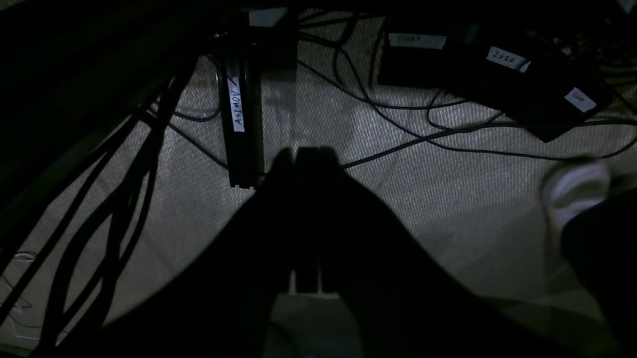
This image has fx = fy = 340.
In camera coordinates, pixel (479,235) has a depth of 86.6 centimetres.
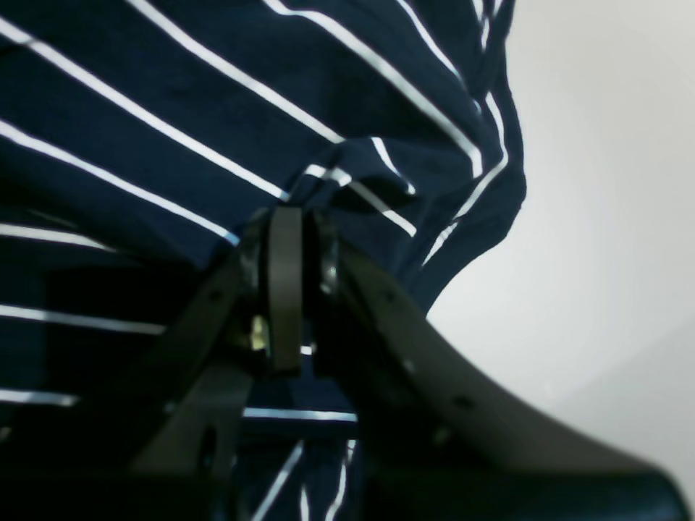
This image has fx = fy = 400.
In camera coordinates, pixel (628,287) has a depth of 23.5 centimetres.
